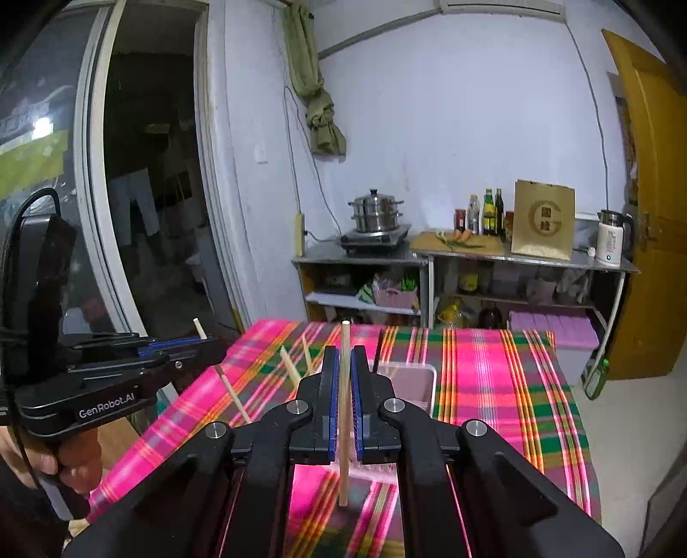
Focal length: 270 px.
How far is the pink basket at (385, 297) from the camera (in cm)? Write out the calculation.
Physical size ~ 22.0 cm
Edge pixels: (373, 297), (416, 298)
Apparent size = sqrt((416 - 373)**2 + (298 - 297)**2) = 43 px
Depth = focal length * physical size / apparent size = 270 * 22.0 / 43 = 138.1 cm
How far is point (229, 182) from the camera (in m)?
1.081
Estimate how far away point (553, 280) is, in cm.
112.6
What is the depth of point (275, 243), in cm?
132.3
